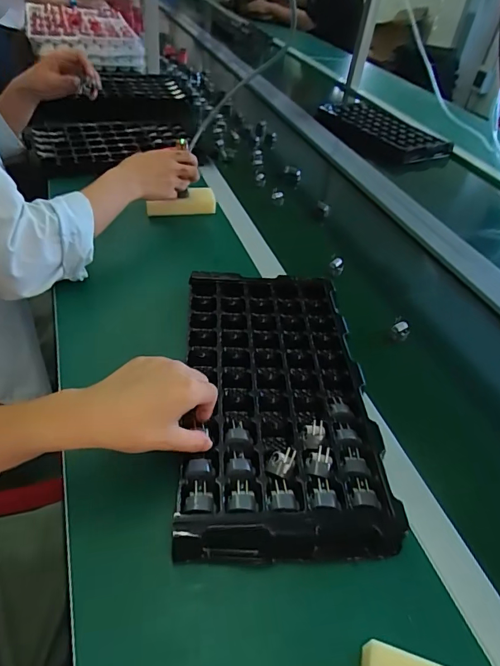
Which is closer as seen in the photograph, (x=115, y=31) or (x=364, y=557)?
(x=364, y=557)

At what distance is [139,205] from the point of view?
0.726 metres

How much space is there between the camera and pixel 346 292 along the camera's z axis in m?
1.328

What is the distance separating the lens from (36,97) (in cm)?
78.0

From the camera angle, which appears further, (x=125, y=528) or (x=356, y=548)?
(x=125, y=528)

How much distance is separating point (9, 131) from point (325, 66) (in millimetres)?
1428

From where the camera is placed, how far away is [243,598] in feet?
1.149

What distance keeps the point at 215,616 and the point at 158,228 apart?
57.9 centimetres

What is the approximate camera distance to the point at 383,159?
3.669 feet

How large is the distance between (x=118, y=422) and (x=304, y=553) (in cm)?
19.1

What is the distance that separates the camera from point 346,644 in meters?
0.333

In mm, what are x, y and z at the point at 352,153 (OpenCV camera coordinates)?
(273, -481, 1157)

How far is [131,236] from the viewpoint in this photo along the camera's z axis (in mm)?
713

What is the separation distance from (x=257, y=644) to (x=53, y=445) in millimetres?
218

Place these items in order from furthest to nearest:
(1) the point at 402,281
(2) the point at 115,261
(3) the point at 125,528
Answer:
1. (1) the point at 402,281
2. (2) the point at 115,261
3. (3) the point at 125,528

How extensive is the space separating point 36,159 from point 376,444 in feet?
2.613

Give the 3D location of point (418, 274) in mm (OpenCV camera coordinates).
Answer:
(452, -158, 1163)

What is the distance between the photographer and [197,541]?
36.7 cm

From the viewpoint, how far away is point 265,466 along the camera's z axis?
40.7cm

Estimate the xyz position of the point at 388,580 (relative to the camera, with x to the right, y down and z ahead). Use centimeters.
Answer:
(11.9, 21.3, 37.2)

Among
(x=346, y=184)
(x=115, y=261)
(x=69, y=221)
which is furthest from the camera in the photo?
(x=346, y=184)

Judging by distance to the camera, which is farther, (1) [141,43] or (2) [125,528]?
(1) [141,43]

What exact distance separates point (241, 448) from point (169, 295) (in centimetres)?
33.8
